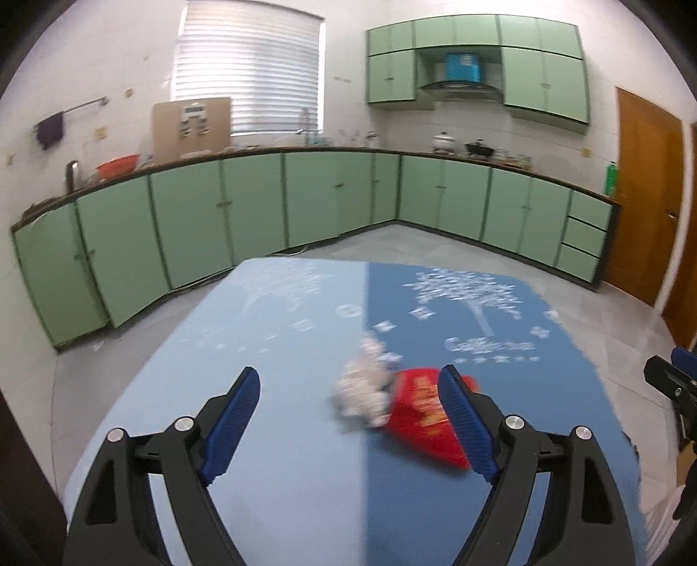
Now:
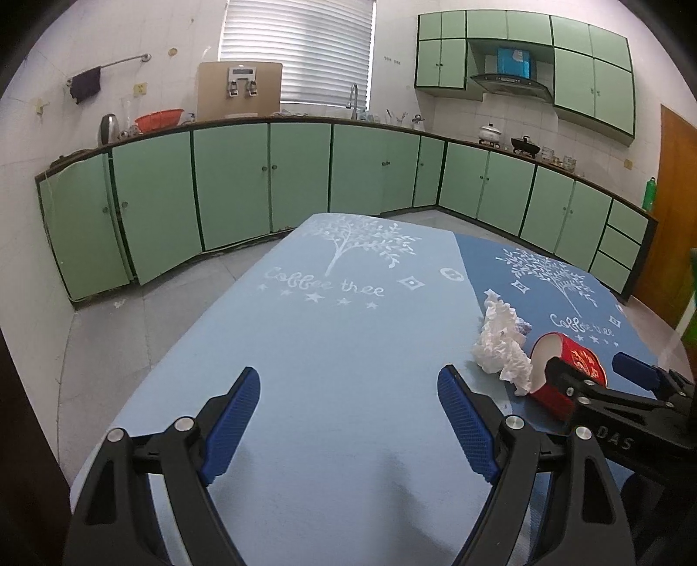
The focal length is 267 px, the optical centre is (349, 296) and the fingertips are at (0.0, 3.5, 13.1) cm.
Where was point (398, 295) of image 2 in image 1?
[289, 339]
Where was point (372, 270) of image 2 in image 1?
[274, 316]
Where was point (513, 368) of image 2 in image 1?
[355, 406]
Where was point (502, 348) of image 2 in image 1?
[347, 388]
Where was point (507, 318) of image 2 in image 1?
[365, 358]
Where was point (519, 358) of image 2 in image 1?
[361, 396]
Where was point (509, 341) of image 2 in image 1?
[356, 380]
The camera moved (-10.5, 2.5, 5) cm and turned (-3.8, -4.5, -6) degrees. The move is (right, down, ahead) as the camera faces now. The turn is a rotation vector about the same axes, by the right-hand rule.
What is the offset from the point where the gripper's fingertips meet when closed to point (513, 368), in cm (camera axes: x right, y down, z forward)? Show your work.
In image 1: (355, 406)
Lens distortion: too large to triangulate
Depth ≈ 16.2 cm
Right of the camera ≈ 12.0 cm
Down from the camera ≈ 5.3 cm
Offset = (right, down, depth) - fingertips = (12.0, 5.3, 16.2) - (0.0, 3.5, 13.1) = (12.0, 1.8, 3.1) cm
Between the fingers? no
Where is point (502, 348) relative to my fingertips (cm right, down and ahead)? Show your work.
In image 1: (347, 388)
Lens distortion: too large to triangulate
Depth ≈ 17.2 cm
Right of the camera ≈ 11.4 cm
Down from the camera ≈ 3.9 cm
Offset = (right, down, depth) - fingertips = (11.4, 3.9, 17.2) - (0.0, 3.5, 13.1) = (11.4, 0.4, 4.1) cm
Between the fingers? no
